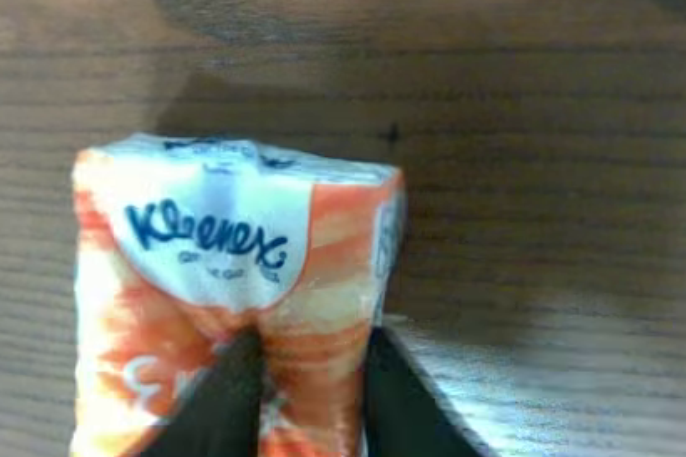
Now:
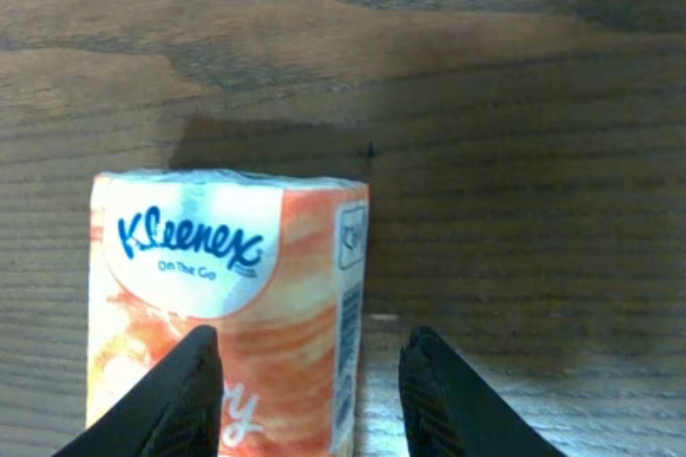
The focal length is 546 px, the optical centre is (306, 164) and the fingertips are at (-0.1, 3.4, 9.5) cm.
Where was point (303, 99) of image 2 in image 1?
[318, 64]
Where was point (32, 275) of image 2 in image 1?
out of view
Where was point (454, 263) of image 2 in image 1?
[473, 267]
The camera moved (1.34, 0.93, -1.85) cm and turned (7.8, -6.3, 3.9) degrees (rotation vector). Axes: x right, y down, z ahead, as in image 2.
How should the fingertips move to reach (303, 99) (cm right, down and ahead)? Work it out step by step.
Same point in image 1: (318, 64)
Lens distortion: small
Corrected for the turn = (318, 64) rotated by (-7.8, 6.3, -3.9) degrees = (374, 136)
Shift in x = 374 - 303 = 71 px
Pixels from centre = 374 - 306 = 68 px
Depth = (focal length * move right - pixels from centre * move ahead) / shift = (546 * 1.34 - 68 * (-1.85)) / 71 = (731.64 - (-125.8)) / 71 = 857.44 / 71 = 12.1 cm
Right of the camera = (x - centre x) * depth / focal length = (303 - 306) * 12.1 / 546 = -0.1 cm
Down from the camera = (y - centre y) * depth / focal length = (99 - 164) * 12.1 / 546 = -1.4 cm
Offset = (right, down, depth) - fingertips = (-0.1, -1.4, 12.1) - (-0.1, 3.4, 9.5) = (0.0, -4.8, 2.6) cm
Between the fingers? no
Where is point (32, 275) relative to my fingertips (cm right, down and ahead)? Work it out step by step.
Same point in image 1: out of view, so can't triangulate
Depth by eye ~ 14.9 cm
Right of the camera = (x - centre x) * depth / focal length = (32 - 306) * 14.9 / 546 = -7.5 cm
Down from the camera = (y - centre y) * depth / focal length = (275 - 164) * 14.9 / 546 = 3.0 cm
Offset = (right, down, depth) - fingertips = (-7.5, 3.0, 14.9) - (-0.1, 3.4, 9.5) = (-7.4, -0.4, 5.4) cm
Between the fingers? no
